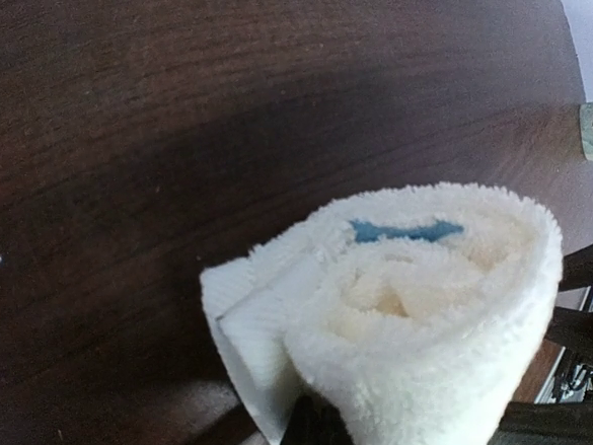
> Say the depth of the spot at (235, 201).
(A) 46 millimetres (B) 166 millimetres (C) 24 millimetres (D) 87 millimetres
(D)
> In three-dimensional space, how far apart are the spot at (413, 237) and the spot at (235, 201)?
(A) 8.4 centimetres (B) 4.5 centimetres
(B)
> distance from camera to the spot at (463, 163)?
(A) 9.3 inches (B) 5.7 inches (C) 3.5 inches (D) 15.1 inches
(B)
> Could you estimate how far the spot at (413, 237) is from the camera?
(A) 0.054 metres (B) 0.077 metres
(B)
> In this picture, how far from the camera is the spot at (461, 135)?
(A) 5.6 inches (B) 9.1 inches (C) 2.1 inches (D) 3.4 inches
(A)
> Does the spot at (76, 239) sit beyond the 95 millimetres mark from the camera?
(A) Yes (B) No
(B)
